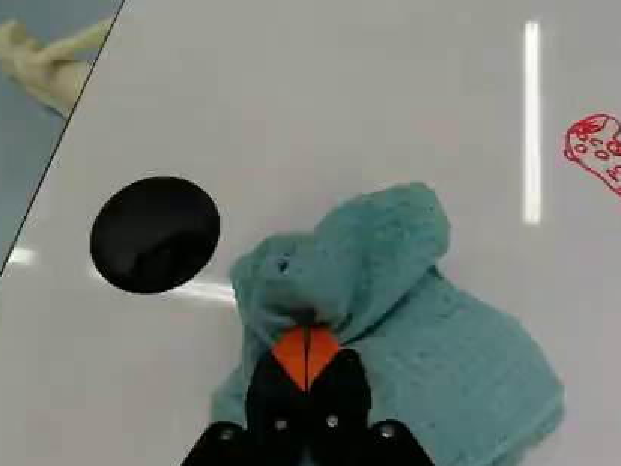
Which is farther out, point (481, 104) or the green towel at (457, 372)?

point (481, 104)

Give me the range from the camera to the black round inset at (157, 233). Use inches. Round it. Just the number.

10

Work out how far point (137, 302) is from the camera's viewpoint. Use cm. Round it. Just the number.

23

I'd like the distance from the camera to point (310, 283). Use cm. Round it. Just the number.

14

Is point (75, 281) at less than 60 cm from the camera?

Yes.

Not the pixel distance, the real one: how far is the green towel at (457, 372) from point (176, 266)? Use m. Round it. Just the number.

0.18

